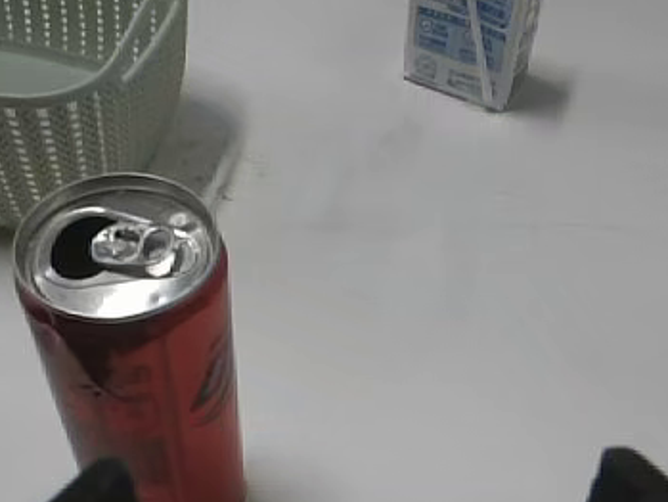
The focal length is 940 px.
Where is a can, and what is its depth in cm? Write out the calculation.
Location: (119, 255)
Edge pixels: (54, 398), (231, 337)
Size in pixels = sqrt((231 - 54)^2 + (398 - 337)^2) = 187 px
True size ≈ 5.1 cm
Depth = focal length * true size / size in pixels = 940 * 5.1 / 187 = 25.6 cm
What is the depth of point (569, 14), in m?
0.563
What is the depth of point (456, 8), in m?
0.460
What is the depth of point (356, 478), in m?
0.363
